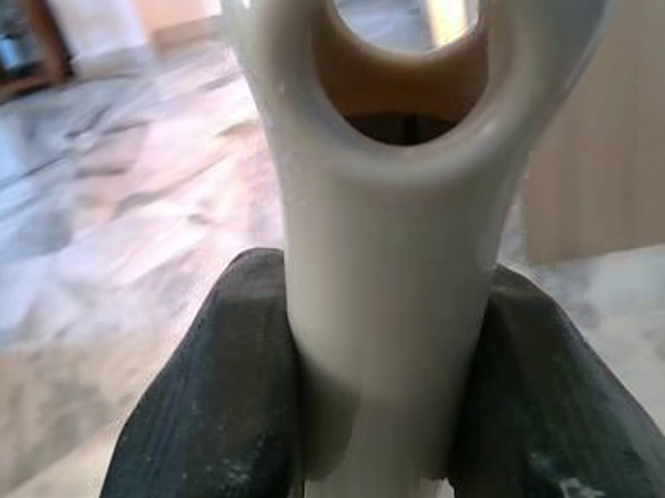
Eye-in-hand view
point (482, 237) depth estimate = 62 mm
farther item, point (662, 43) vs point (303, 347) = point (662, 43)
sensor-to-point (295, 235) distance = 65 mm
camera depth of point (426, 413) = 74 mm
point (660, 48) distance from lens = 999 mm
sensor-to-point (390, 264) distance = 61 mm
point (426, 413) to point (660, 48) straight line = 1079 mm
